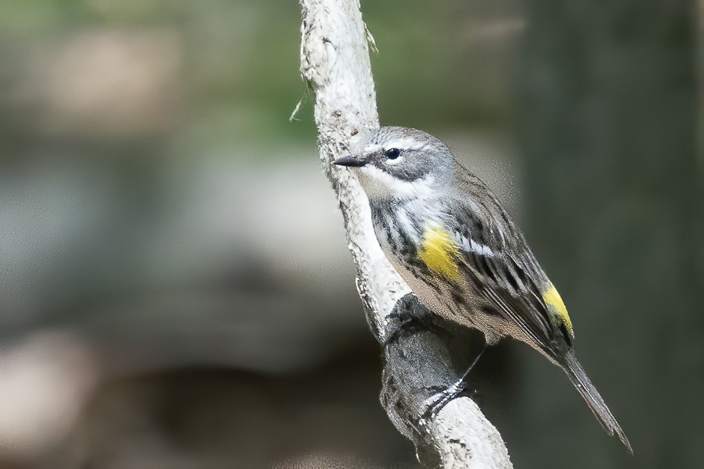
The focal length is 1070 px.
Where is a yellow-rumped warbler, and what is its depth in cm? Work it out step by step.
Location: (464, 251)
Edges: (368, 141), (630, 448)
Size in the image = √((630 − 368)² + (448 − 141)²) = 404 px
Physical size ≈ 12.8 cm
Depth = focal length × physical size ÷ size in the image = 1070 × 12.8 ÷ 404 = 33.9 cm
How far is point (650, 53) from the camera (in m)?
0.371
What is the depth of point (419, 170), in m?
0.334
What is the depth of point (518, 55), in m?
0.379
